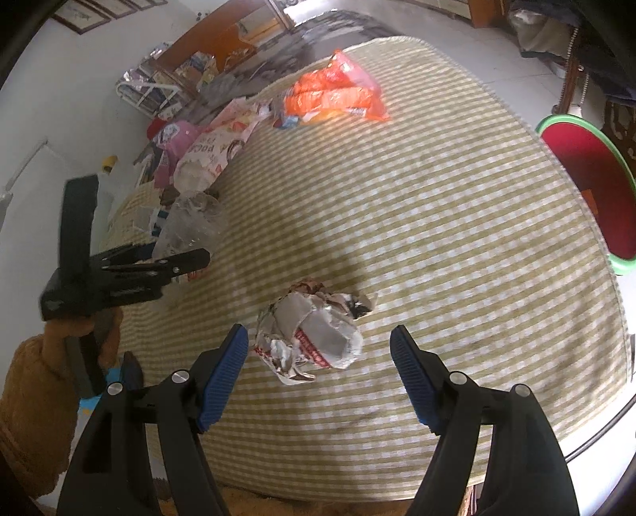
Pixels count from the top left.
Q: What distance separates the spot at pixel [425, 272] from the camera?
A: 16.0 centimetres
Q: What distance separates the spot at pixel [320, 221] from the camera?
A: 20.9 centimetres
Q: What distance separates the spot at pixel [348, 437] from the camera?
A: 15.0 centimetres
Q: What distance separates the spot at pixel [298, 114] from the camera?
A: 20.9 centimetres
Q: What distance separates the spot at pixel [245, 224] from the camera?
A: 25.1 centimetres
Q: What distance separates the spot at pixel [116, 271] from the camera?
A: 13.6 centimetres
